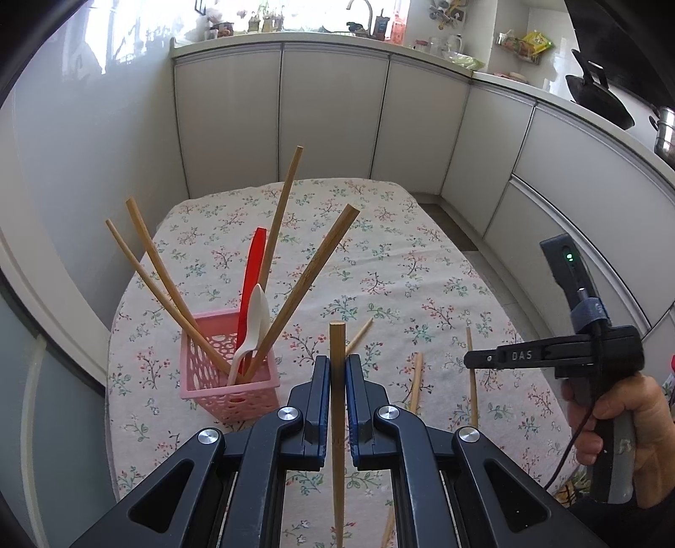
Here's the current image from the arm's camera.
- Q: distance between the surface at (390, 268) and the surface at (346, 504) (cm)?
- ~35.4 cm
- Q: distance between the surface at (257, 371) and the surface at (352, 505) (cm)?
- ~16.6 cm
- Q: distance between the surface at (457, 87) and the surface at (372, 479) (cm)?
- ~132.9 cm
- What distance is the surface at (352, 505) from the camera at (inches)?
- ~7.7 in
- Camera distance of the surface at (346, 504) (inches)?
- ~7.7 in
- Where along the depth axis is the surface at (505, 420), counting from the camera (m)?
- ~0.263 m
